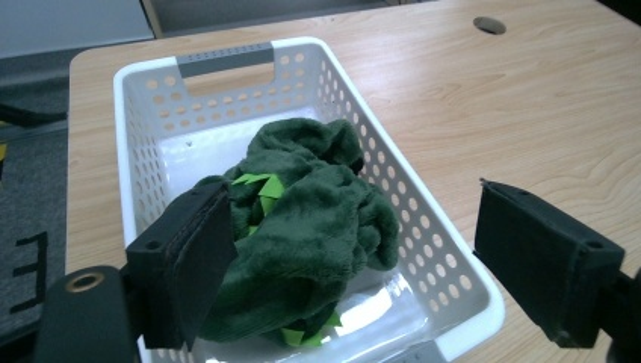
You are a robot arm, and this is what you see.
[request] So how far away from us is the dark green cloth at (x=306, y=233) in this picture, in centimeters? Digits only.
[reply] 16.5
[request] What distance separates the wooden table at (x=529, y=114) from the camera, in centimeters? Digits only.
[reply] 37.2
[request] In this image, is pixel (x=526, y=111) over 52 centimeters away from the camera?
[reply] nope
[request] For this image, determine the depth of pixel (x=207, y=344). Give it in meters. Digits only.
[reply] 0.211
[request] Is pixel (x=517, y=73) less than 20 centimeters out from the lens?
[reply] nope
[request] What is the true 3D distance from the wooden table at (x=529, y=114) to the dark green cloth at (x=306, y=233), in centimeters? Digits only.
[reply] 33.8
